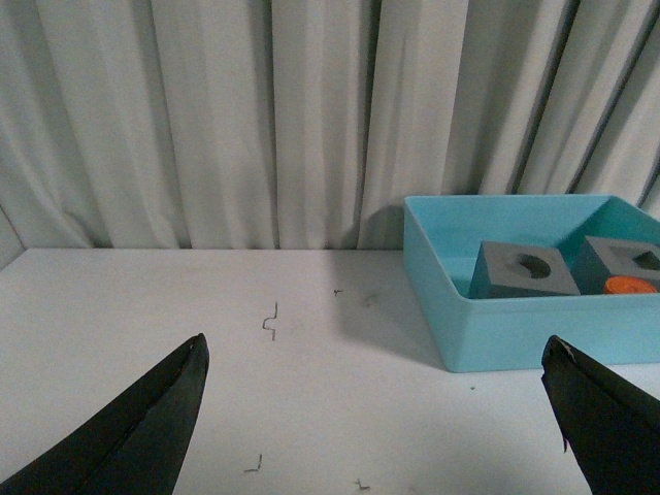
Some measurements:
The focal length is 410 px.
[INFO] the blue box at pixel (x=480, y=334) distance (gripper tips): 33 cm
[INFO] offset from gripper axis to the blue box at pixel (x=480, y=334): 14 cm right / 20 cm down
